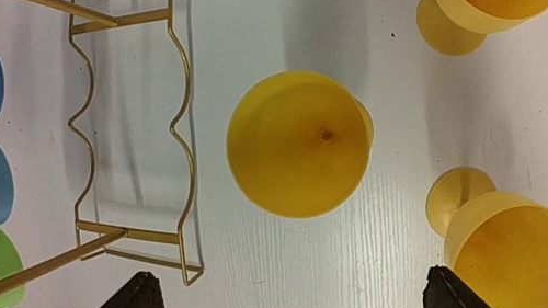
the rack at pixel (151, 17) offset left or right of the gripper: 14.5 centimetres to the left
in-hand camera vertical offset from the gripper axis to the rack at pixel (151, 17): 0.6 centimetres up
